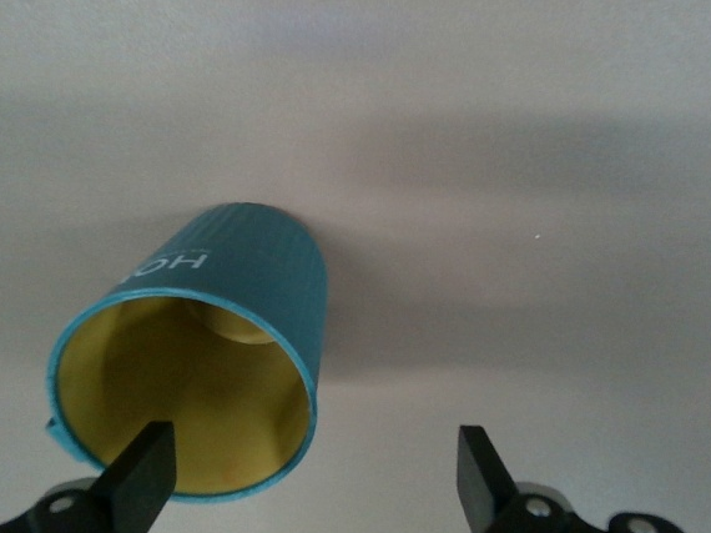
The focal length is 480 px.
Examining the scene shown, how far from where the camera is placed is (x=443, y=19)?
0.189m

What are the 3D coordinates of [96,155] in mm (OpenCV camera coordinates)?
(-116, -50, 214)

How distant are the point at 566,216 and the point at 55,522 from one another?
0.705 ft

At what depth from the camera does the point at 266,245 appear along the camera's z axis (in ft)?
0.605

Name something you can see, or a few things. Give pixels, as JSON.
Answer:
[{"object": "cup", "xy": [231, 321]}]

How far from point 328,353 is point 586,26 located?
189mm

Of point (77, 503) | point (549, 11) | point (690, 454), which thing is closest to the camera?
point (77, 503)

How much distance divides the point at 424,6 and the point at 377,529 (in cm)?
29.8

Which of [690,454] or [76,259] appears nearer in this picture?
[76,259]

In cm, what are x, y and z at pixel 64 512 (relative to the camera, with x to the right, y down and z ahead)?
(-6.2, 5.2, 10.2)

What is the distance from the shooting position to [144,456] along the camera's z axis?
12.9 cm

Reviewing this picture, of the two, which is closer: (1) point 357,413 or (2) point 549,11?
(2) point 549,11

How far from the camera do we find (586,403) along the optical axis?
266mm

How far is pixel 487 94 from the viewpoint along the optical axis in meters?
0.200

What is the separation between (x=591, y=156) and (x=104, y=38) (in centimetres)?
21.2

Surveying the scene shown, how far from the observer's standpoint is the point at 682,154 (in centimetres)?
20.9

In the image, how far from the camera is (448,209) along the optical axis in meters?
0.221

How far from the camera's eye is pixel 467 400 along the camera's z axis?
266 mm
